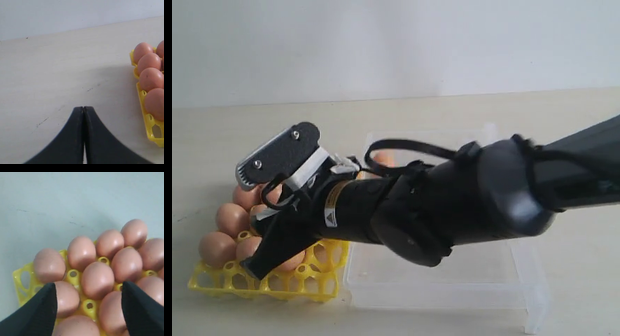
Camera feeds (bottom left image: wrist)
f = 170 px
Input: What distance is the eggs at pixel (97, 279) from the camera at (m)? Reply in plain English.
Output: The depth is 0.203 m.
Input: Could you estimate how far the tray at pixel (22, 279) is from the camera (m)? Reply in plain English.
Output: I'd estimate 0.264 m.
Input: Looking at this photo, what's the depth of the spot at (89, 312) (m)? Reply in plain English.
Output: Looks like 0.200 m.
